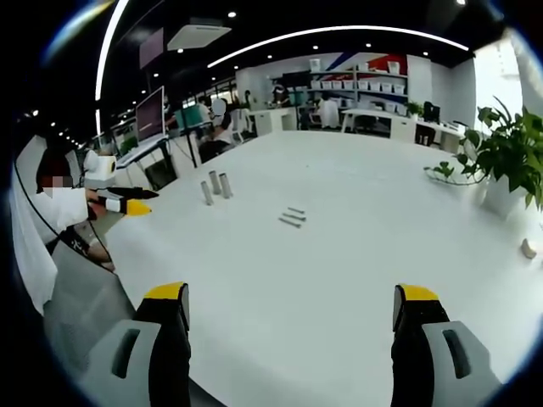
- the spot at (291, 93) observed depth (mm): 3512
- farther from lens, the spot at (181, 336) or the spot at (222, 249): spot at (222, 249)
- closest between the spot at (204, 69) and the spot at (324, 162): spot at (324, 162)
